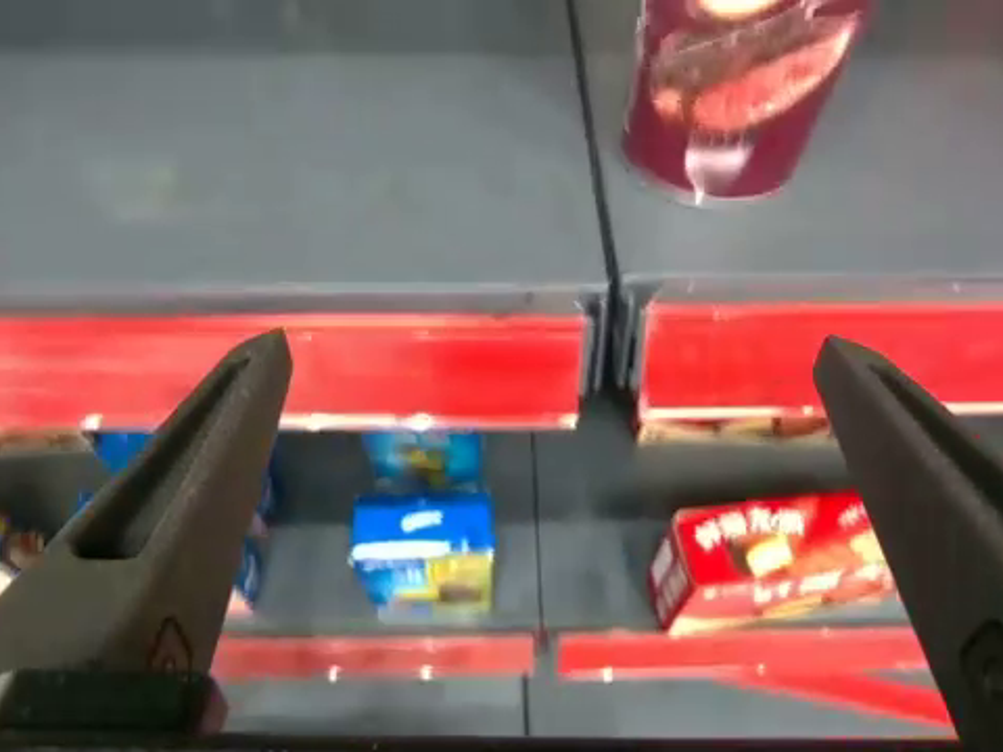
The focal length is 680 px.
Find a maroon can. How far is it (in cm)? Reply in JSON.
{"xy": [732, 86], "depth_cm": 20.4}
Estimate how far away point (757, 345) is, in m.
0.220
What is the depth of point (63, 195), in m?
0.244
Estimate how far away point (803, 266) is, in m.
0.223
